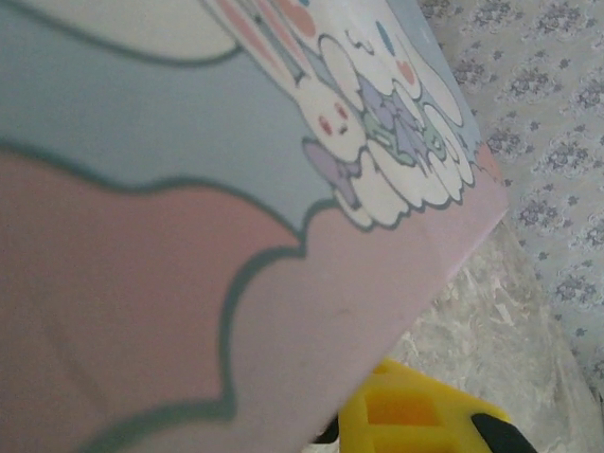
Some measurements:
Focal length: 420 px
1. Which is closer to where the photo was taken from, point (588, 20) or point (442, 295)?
point (442, 295)
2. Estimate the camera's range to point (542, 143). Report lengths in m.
0.556 m
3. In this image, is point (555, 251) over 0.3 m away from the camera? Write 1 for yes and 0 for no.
1
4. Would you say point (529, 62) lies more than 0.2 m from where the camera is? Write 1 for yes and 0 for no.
1
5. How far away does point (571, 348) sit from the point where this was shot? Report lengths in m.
0.573 m
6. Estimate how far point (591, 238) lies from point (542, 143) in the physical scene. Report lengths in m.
0.141 m
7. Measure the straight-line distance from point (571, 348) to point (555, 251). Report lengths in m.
0.139 m
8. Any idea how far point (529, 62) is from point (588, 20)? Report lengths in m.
0.078 m
